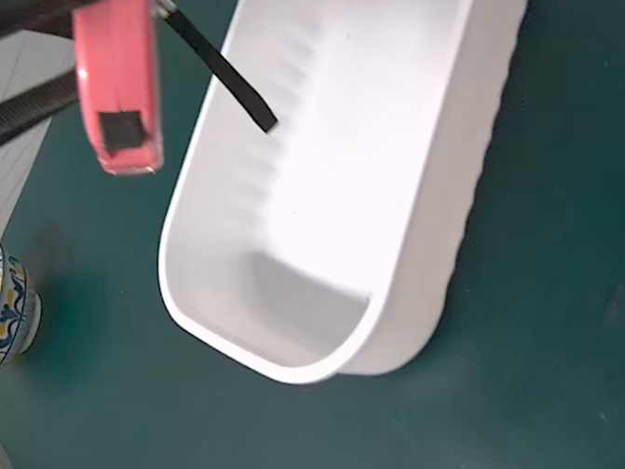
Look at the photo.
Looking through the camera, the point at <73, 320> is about 20.4 inches away.
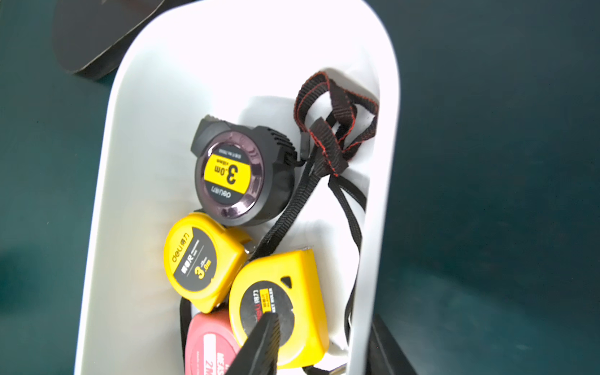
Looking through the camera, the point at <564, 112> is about 4.4 inches away.
